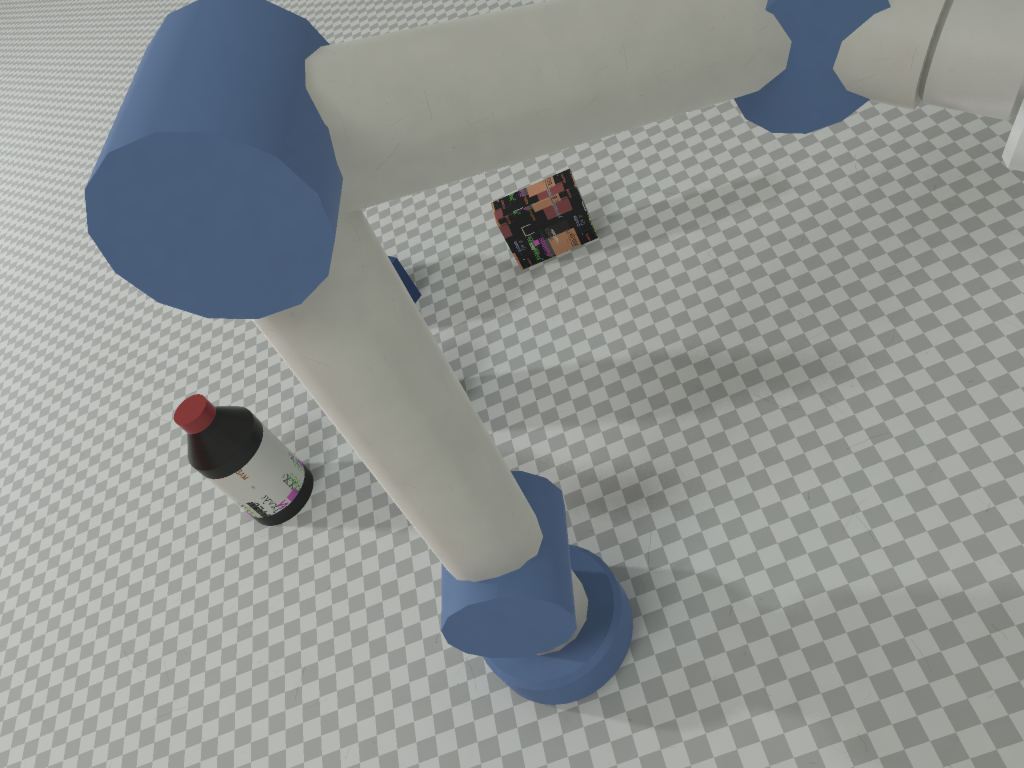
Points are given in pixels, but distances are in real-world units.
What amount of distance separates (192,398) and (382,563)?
0.201m

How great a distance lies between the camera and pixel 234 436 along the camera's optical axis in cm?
71.8

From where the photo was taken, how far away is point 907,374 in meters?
0.637

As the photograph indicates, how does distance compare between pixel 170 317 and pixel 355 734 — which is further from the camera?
pixel 170 317

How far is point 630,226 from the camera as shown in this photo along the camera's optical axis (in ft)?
2.771

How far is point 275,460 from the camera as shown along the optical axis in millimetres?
750

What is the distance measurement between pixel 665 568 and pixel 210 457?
1.203 ft

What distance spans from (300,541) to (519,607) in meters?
0.322

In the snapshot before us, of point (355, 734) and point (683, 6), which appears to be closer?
point (683, 6)

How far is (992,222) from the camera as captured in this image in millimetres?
690

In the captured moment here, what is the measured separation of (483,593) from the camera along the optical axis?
1.615ft

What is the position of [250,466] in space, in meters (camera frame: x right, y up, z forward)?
(-0.213, -0.067, 0.729)

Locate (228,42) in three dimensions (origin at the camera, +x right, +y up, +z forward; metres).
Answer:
(-0.094, 0.113, 0.296)

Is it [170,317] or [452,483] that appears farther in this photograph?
[170,317]

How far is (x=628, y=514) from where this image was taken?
0.654 meters

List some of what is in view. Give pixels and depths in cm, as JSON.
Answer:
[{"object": "box", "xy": [544, 219], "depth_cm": 82.5}]

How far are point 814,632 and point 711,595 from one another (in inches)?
2.72

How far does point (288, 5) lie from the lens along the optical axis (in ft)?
4.953
